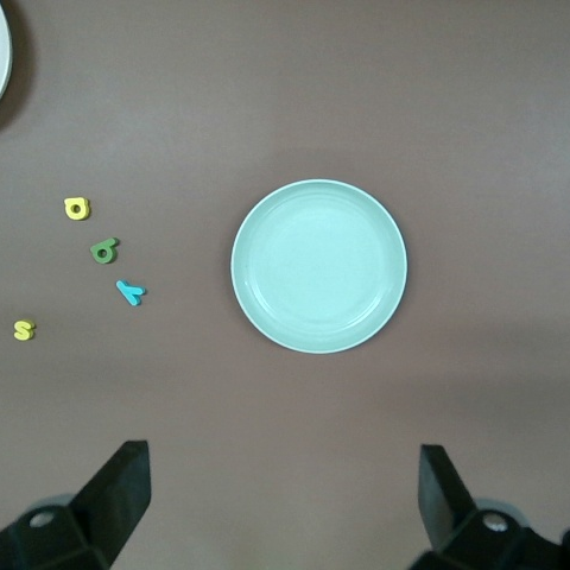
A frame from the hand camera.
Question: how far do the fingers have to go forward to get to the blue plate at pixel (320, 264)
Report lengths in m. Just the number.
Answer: 0.381

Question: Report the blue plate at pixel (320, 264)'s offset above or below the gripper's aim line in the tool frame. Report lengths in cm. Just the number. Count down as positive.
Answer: -4.2

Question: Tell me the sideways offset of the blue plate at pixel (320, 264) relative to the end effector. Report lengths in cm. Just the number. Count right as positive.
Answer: +1.6

